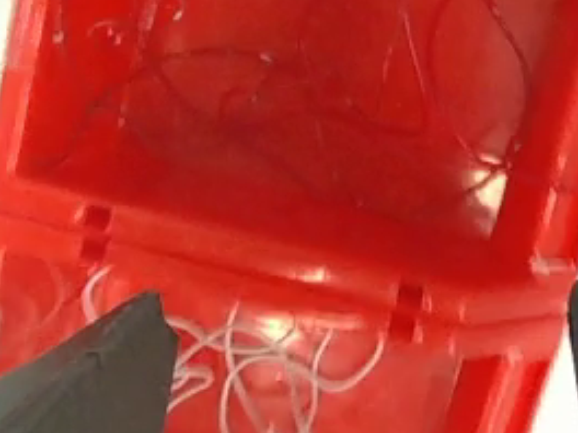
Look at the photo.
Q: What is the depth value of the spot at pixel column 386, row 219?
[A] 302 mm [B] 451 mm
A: A
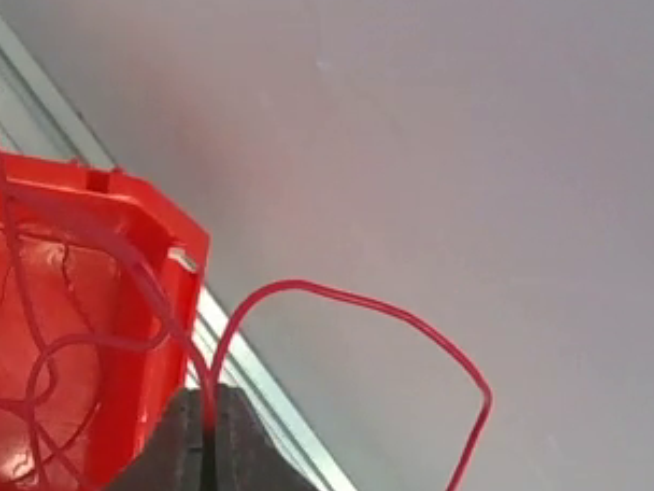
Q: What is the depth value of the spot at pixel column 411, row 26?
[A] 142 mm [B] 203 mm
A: B
